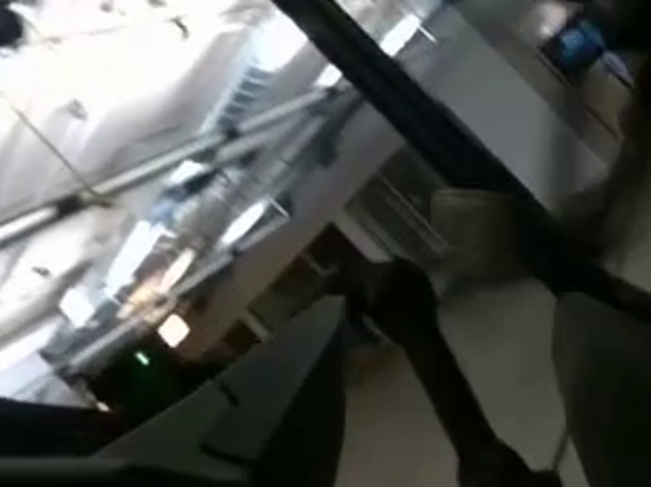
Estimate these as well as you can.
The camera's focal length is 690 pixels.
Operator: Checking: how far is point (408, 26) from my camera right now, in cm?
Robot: 483.3
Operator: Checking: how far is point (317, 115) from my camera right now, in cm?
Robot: 521.0
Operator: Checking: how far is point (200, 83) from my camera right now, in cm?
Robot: 446.1
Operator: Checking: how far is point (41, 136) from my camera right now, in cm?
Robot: 371.0
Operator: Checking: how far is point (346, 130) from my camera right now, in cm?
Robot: 518.2
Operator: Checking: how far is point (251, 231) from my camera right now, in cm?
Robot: 539.9
